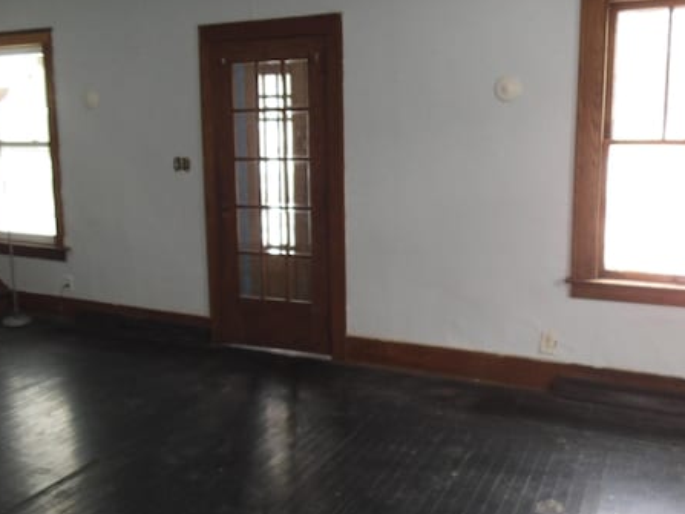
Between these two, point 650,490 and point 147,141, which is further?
point 147,141

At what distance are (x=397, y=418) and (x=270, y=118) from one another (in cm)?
207

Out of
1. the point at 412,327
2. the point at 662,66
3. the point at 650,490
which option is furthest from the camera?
the point at 412,327

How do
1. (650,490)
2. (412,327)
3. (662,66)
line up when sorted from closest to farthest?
(650,490)
(662,66)
(412,327)

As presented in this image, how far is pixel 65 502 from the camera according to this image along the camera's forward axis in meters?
2.83

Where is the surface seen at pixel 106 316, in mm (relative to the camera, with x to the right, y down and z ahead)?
(-1815, 457, 5271)

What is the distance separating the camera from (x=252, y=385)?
4.08 m

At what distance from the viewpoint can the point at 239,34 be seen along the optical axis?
439cm

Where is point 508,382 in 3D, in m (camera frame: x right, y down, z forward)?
(0.95, 0.72, 3.95)

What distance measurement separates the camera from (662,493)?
2837mm

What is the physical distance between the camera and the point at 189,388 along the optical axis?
13.3 feet

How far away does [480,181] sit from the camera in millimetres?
3845

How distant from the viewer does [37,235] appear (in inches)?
222

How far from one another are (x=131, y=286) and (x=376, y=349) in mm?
2043

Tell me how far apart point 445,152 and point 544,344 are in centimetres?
122

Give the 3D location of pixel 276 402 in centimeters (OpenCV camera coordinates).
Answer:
(-37, 81, 382)

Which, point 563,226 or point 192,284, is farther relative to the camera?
point 192,284

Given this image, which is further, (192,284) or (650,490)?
(192,284)

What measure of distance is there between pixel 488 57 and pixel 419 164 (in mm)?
715

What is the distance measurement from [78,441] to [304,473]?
46.6 inches

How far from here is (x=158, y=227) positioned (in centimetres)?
497

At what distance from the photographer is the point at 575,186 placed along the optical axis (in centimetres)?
361

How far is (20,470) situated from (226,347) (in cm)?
182
